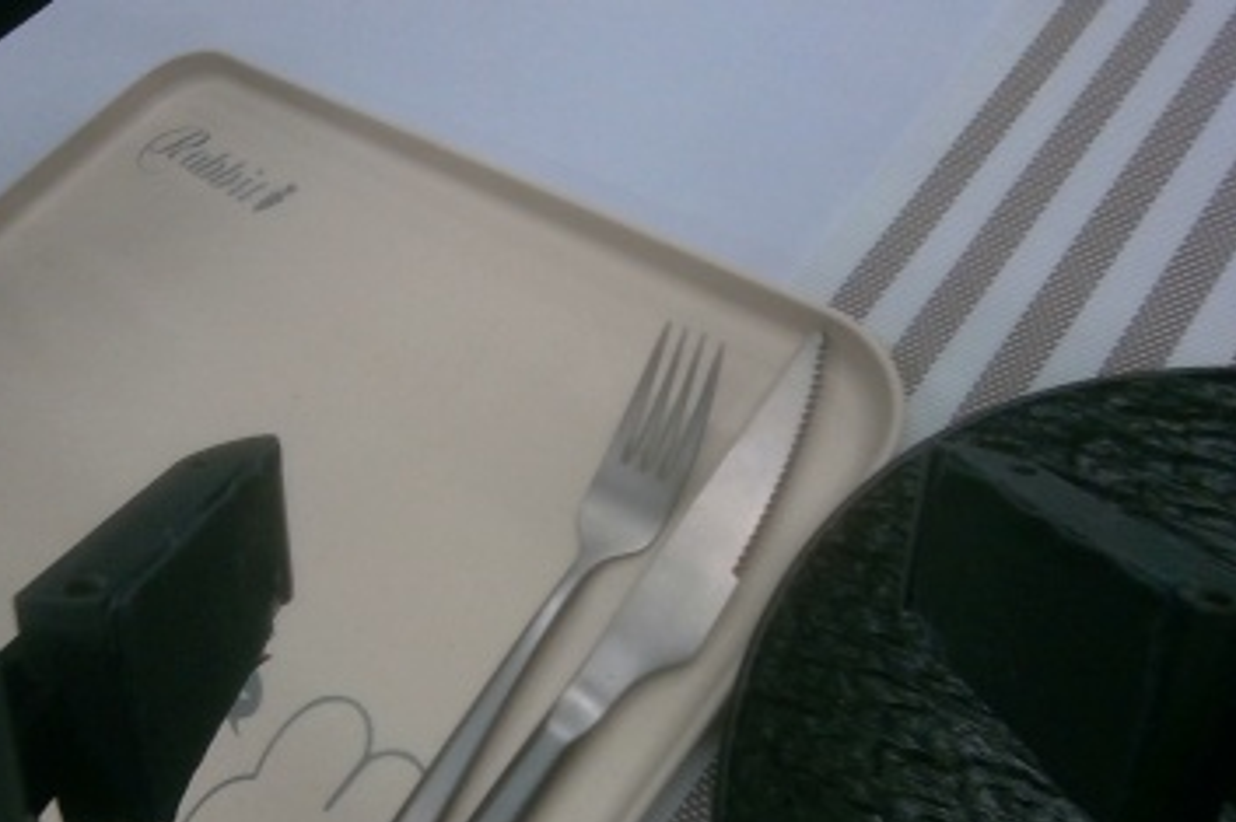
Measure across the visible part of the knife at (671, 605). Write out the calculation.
Actual size ≈ 2.0 cm
Edges: (639, 583), (708, 631)
Size in the image = sqrt((708 - 639)^2 + (631 - 583)^2) = 84 px
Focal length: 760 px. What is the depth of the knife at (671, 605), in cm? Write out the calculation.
Depth = focal length * actual size / size in the image = 760 * 2.0 / 84 = 18.1 cm
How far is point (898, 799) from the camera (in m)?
0.149
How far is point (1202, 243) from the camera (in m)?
0.206
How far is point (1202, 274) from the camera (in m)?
0.202
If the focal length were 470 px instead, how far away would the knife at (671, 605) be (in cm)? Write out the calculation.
Depth = focal length * actual size / size in the image = 470 * 2.0 / 84 = 11.2 cm
